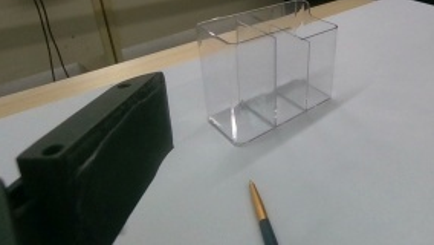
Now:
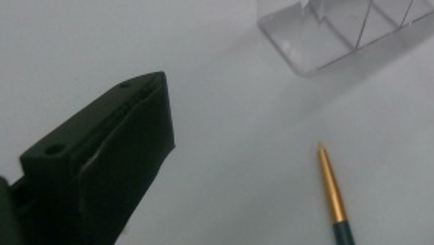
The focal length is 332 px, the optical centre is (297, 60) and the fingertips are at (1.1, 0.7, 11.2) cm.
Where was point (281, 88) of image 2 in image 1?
[225, 155]
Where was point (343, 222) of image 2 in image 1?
[265, 220]
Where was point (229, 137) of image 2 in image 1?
[189, 187]
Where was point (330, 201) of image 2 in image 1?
[256, 209]
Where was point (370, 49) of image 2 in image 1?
[286, 125]
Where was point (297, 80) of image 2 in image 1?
[235, 149]
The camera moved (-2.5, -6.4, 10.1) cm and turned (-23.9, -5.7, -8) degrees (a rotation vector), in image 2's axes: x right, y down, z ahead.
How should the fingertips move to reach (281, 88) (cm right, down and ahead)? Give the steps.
Same point in image 1: (225, 155)
Lens distortion: small
Corrected for the turn = (225, 155) rotated by (23.9, 5.7, 8) degrees = (258, 5)
Shift in y = 5 - 88 = -83 px
Pixels from centre = 5 - 60 = -55 px
Depth = (focal length * move down - pixels from centre * move ahead) / shift = (332 * (-6.4) - (-55) * 10.1) / (-83) = (-2124.8 - (-555.5)) / (-83) = -1569.3 / (-83) = 18.9 cm
Right of the camera = (x - centre x) * depth / focal length = (281 - 297) * 18.9 / 332 = -0.9 cm
Down from the camera = (y - centre y) * depth / focal length = (88 - 60) * 18.9 / 332 = 1.6 cm
Offset = (right, down, depth) - fingertips = (-0.9, 1.6, 18.9) - (1.1, 0.7, 11.2) = (-2.0, 0.9, 7.7) cm
Between the fingers? no
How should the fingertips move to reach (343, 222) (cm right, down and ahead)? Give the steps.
Same point in image 1: (265, 220)
Lens distortion: small
Corrected for the turn = (265, 220) rotated by (23.9, 5.7, 8) degrees = (289, 67)
Shift in y = 67 - 222 = -155 px
Pixels from centre = 67 - 60 = 7 px
Depth = (focal length * move down - pixels from centre * move ahead) / shift = (332 * (-6.4) - 7 * 10.1) / (-155) = (-2124.8 - 70.7) / (-155) = -2195.5 / (-155) = 14.2 cm
Right of the camera = (x - centre x) * depth / focal length = (343 - 297) * 14.2 / 332 = 2.0 cm
Down from the camera = (y - centre y) * depth / focal length = (222 - 60) * 14.2 / 332 = 6.9 cm
Offset = (right, down, depth) - fingertips = (2.0, 6.9, 14.2) - (1.1, 0.7, 11.2) = (0.9, 6.2, 3.0) cm
Between the fingers? no
